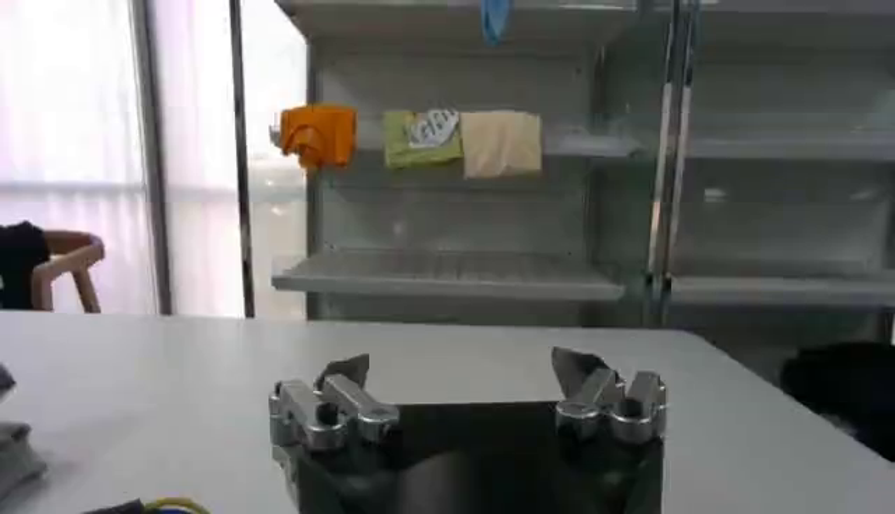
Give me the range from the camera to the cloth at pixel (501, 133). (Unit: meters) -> about 1.124 meters
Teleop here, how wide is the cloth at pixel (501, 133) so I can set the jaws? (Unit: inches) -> about 7.4 inches
